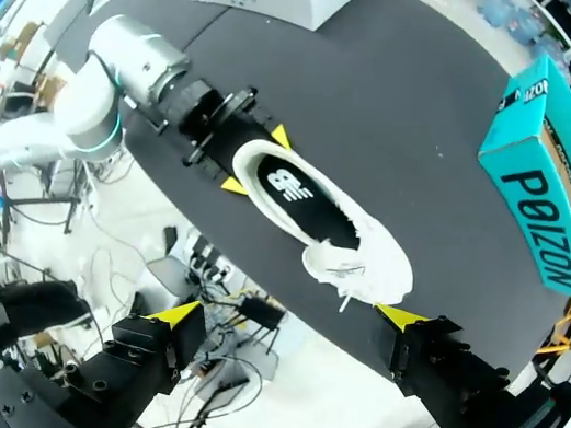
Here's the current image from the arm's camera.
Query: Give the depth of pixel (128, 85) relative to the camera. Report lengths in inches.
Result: 9.3
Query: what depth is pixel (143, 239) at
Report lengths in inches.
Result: 49.4
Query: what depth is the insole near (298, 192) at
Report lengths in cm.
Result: 30.2
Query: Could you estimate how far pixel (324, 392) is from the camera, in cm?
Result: 110.9
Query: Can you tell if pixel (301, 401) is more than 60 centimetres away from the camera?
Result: Yes
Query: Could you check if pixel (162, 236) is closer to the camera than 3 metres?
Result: Yes
